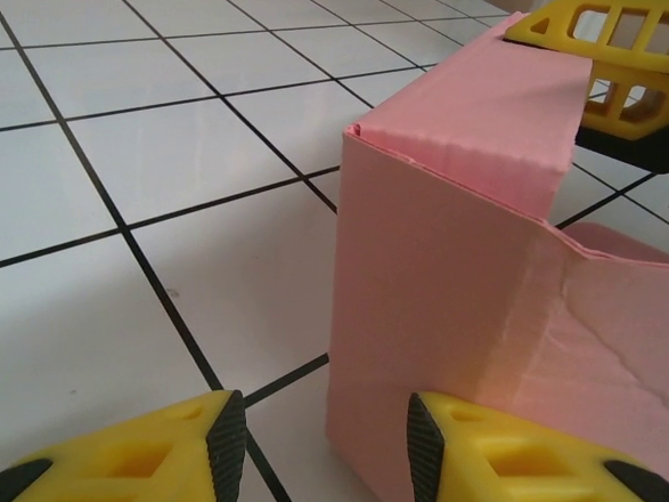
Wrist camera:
<question>What is the distance between the camera and the spot at pixel (x=80, y=235)? Answer in a sentence.</question>
<answer>Judging by eye, the spot at pixel (x=80, y=235) is 192 mm from the camera.</answer>
<question>Is the spot at pixel (x=48, y=288) in excess of 93 mm from the lens? Write 1 for yes and 0 for no.</question>
<answer>1</answer>
<question>How far into the scene is the spot at pixel (x=461, y=103), counting from the camera? Answer in a sentence.</question>
<answer>Along the camera's viewing axis, the spot at pixel (x=461, y=103) is 97 mm out.</answer>
<question>Give me the range from the camera to the spot at pixel (x=385, y=284). Answer in a sentence.</question>
<answer>The spot at pixel (x=385, y=284) sits 92 mm from the camera.</answer>
<question>Give me the depth of the spot at pixel (x=29, y=168). Answer in a sentence.</question>
<answer>In this image, the depth of the spot at pixel (x=29, y=168) is roughly 216 mm.</answer>
<question>Give an estimate of the distance between the spot at pixel (x=461, y=103) and the spot at pixel (x=537, y=105). Answer in a sentence.</question>
<answer>The spot at pixel (x=537, y=105) lies at a distance from the spot at pixel (x=461, y=103) of about 17 mm.</answer>
<question>Next, the distance between the spot at pixel (x=48, y=288) and the spot at pixel (x=29, y=168). Answer in a sentence.</question>
<answer>The actual distance between the spot at pixel (x=48, y=288) and the spot at pixel (x=29, y=168) is close to 82 mm.</answer>
